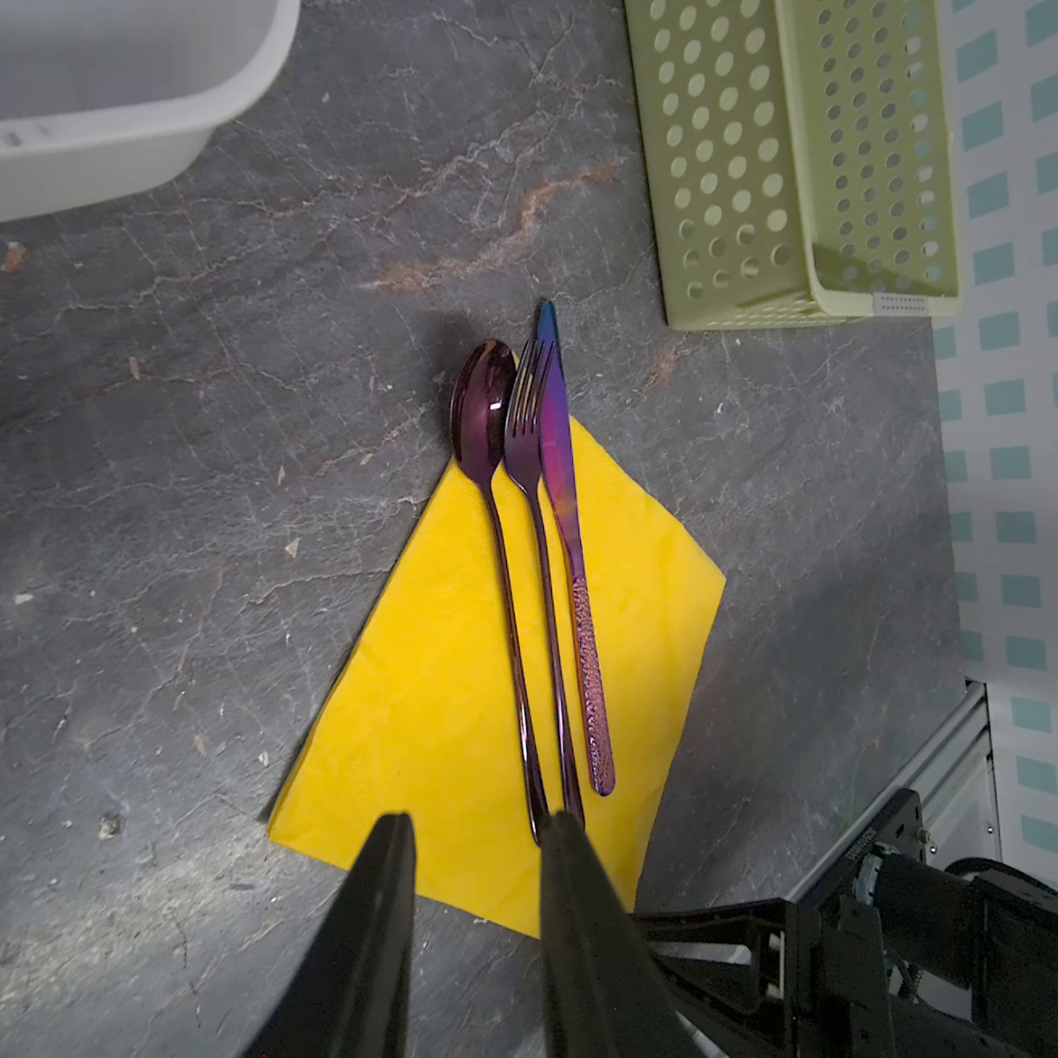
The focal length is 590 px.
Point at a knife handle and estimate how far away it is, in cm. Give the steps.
Pixel: (596, 729)
Edges: (572, 559), (605, 795)
Size in the image = √((605 - 572)² + (795 - 559)²) = 238 px
Real size ≈ 10.9 cm
Distance = focal length × real size / size in the image = 590 × 10.9 / 238 = 27.0 cm
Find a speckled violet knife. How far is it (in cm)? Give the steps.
Pixel: (555, 402)
Edges: (539, 313), (601, 796)
Size in the image = √((601 - 539)² + (796 - 313)²) = 487 px
Real size ≈ 21.6 cm
Distance = focal length × real size / size in the image = 590 × 21.6 / 487 = 26.2 cm
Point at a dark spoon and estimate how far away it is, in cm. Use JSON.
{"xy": [490, 368], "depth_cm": 23.2}
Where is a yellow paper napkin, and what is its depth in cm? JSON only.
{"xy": [413, 736], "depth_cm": 23.3}
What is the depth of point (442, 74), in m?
0.253
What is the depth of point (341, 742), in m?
0.217
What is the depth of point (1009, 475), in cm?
58.3
